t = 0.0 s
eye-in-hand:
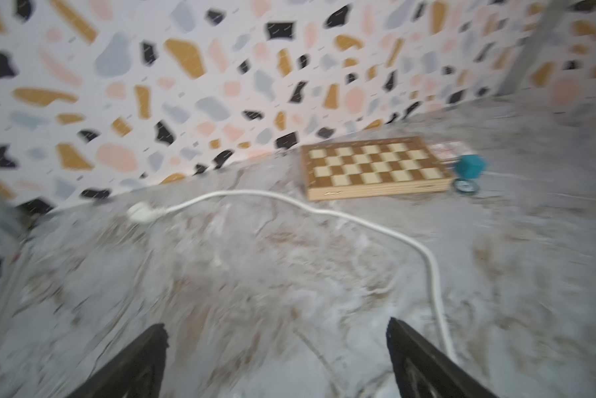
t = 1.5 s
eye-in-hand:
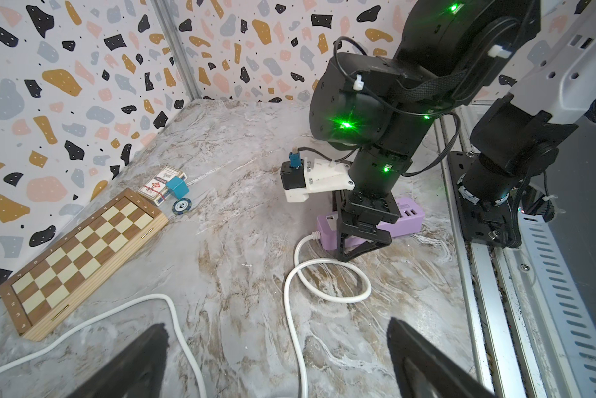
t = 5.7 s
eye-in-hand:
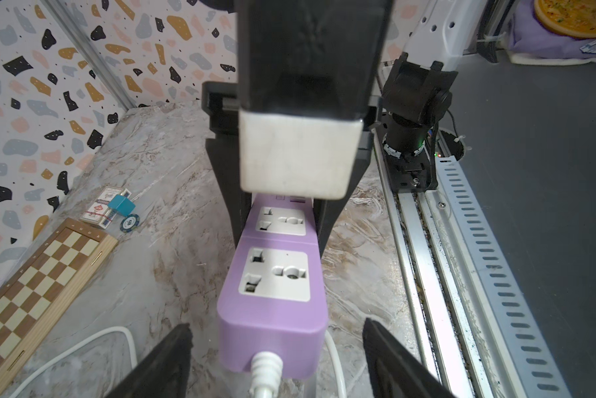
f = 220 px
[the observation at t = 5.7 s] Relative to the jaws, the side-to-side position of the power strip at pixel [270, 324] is 0.003m left.
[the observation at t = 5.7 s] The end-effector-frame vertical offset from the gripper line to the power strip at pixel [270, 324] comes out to 0.023m up.
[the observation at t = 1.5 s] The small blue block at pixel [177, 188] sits 0.456m from the camera.
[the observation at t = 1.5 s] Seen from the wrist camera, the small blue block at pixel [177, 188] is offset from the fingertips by 0.206m left.
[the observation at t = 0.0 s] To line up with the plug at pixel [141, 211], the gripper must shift left.
